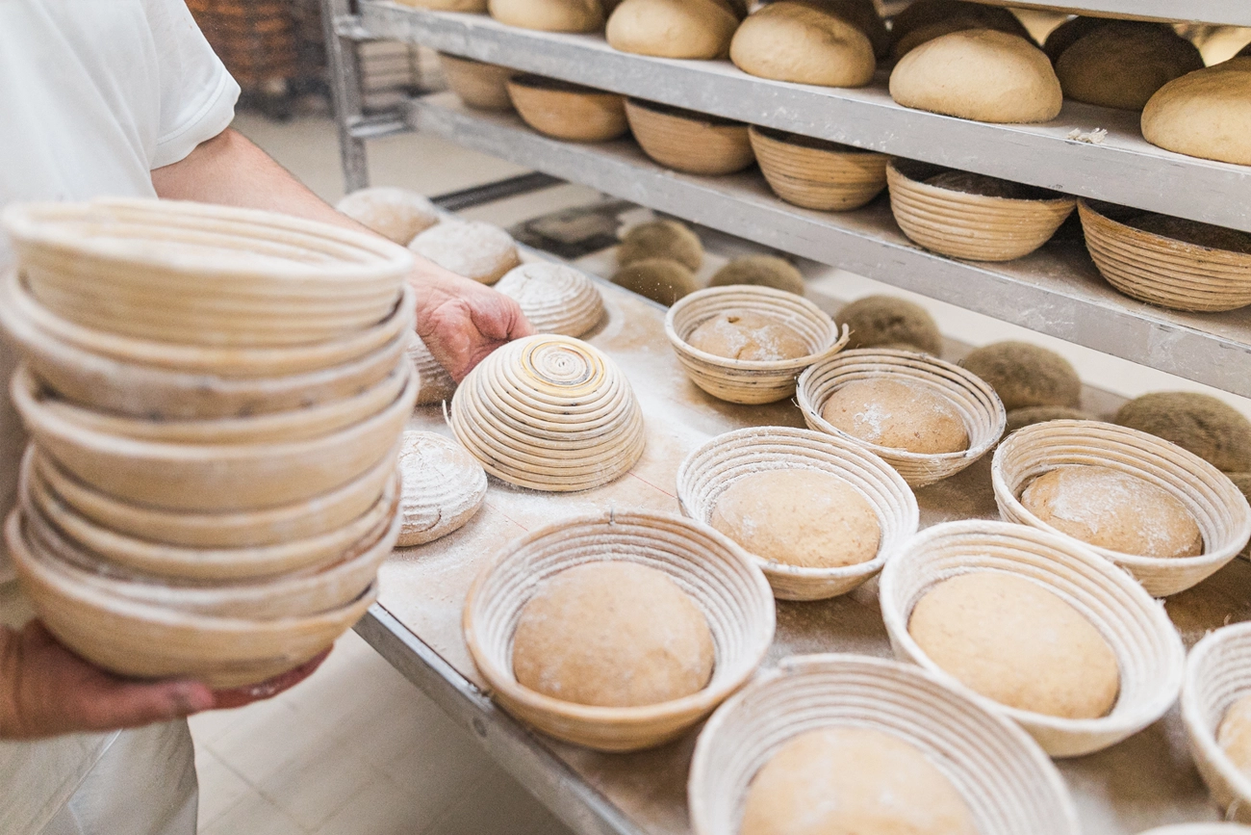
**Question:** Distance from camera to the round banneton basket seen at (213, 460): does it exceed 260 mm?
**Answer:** yes

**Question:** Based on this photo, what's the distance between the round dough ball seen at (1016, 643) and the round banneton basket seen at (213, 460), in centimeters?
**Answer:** Approximately 56.2 cm.

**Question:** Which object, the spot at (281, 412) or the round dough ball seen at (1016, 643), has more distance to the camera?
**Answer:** That's the round dough ball seen at (1016, 643).

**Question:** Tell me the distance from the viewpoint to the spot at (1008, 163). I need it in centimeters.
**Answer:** The camera is 86.4 cm from the spot at (1008, 163).

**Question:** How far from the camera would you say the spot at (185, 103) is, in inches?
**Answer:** About 32.5 in from the camera.

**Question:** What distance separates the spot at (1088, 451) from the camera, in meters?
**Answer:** Looks like 0.901 m.

